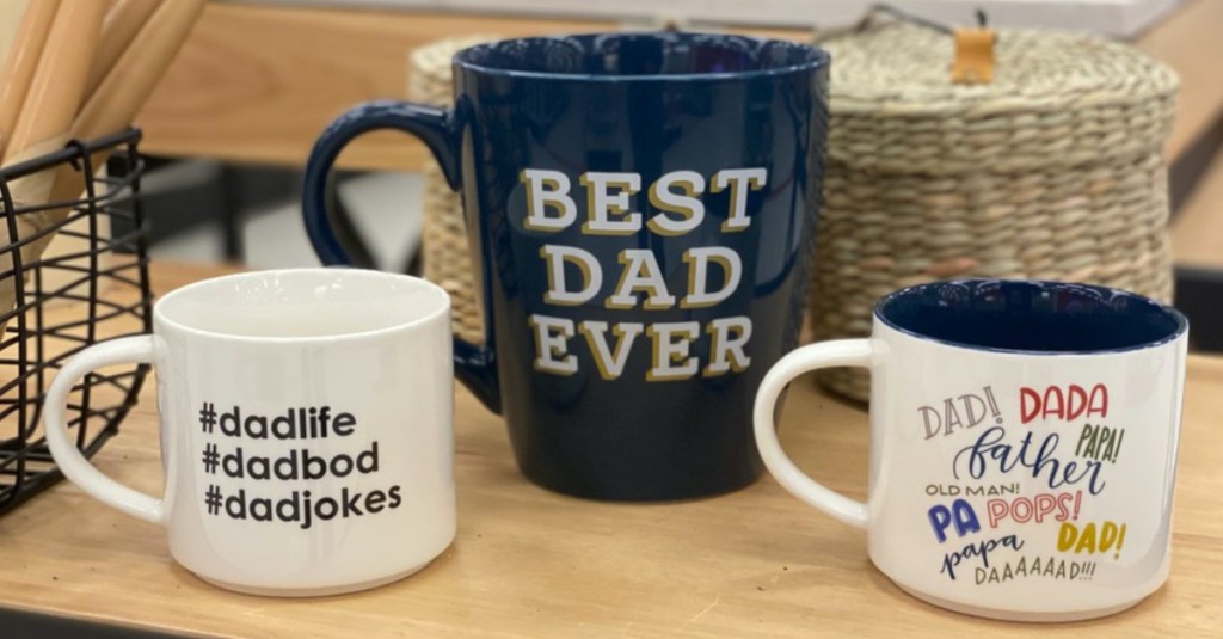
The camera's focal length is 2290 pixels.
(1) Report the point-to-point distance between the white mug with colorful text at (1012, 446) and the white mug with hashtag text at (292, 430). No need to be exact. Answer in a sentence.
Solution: distance from the white mug with colorful text at (1012, 446) to the white mug with hashtag text at (292, 430) is roughly 22cm
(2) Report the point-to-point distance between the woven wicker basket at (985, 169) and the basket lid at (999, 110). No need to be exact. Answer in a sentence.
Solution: distance from the woven wicker basket at (985, 169) to the basket lid at (999, 110) is roughly 2cm
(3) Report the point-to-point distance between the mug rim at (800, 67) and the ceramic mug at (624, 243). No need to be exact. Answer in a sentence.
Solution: distance from the mug rim at (800, 67) to the ceramic mug at (624, 243) is roughly 9cm
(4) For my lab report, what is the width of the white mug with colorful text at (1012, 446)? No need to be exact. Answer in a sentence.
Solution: The width of the white mug with colorful text at (1012, 446) is 13cm.
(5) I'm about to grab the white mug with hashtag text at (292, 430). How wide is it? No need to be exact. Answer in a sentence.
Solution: Measured across, the white mug with hashtag text at (292, 430) comes to 13cm.
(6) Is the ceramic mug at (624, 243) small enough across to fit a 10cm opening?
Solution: no
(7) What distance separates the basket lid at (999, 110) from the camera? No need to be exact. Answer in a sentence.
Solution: The range from the camera to the basket lid at (999, 110) is 86cm.
